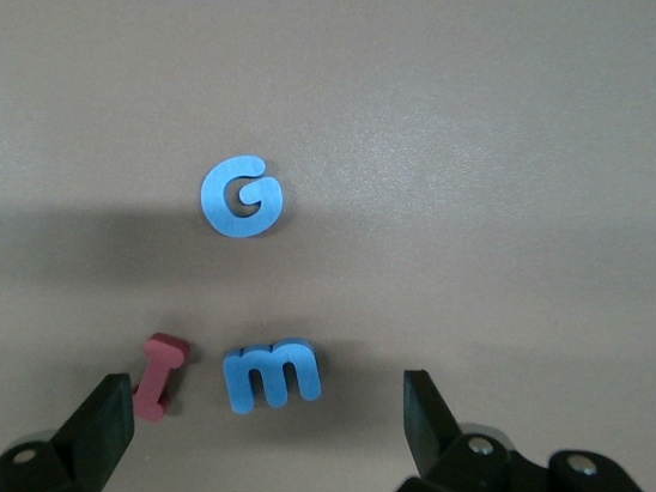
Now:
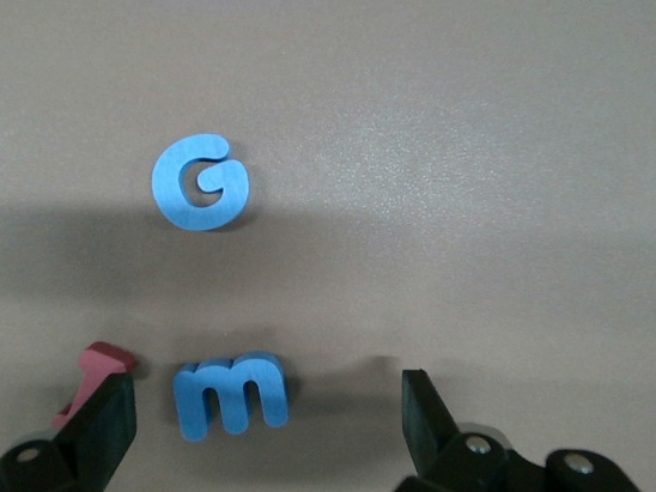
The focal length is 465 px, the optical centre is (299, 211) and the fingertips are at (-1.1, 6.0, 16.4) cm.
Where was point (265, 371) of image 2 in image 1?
[300, 354]
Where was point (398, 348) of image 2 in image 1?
[411, 332]
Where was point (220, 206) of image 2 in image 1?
[259, 216]
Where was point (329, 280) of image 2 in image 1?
[352, 276]
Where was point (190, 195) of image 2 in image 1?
[233, 207]
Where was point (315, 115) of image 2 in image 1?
[336, 136]
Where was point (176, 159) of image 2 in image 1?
[221, 178]
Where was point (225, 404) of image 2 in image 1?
[268, 382]
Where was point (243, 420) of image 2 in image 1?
[283, 395]
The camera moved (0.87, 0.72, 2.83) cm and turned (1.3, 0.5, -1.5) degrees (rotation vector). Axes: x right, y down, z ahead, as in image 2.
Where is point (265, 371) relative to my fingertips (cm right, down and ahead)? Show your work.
Match in image 1: (300, 354)
Lens distortion: small
Without the rotation = (300, 354) rotated by (-1.3, -0.5, 1.5) degrees = (292, 366)
Disparity in x = 292 - 265 = 27 px
Pixels from centre = 292 - 299 = -7 px
Depth = (focal length * move right - pixels from centre * move ahead) / disparity = (465 * 0.87 - (-7) * 2.83) / 27 = (404.55 - (-19.81)) / 27 = 424.36 / 27 = 15.7 cm
Right of the camera = (x - centre x) * depth / focal length = (265 - 299) * 15.7 / 465 = -1.1 cm
Down from the camera = (y - centre y) * depth / focal length = (371 - 211) * 15.7 / 465 = 5.4 cm
Offset = (right, down, depth) - fingertips = (-1.1, 5.4, 15.7) - (-1.1, 6.0, 16.4) = (0.0, -0.6, -0.7) cm
Between the fingers? yes
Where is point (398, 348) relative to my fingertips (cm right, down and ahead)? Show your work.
Match in image 1: (411, 332)
Lens distortion: small
Without the rotation = (411, 332) rotated by (-1.3, -0.5, 1.5) degrees = (404, 346)
Disparity in x = 404 - 398 = 6 px, too small to triangulate
Depth ≈ 16.0 cm
Right of the camera = (x - centre x) * depth / focal length = (398 - 299) * 16.0 / 465 = 3.4 cm
Down from the camera = (y - centre y) * depth / focal length = (348 - 211) * 16.0 / 465 = 4.7 cm
Offset = (right, down, depth) - fingertips = (3.4, 4.7, 16.0) - (-1.1, 6.0, 16.4) = (4.5, -1.3, -0.4) cm
Between the fingers? maybe
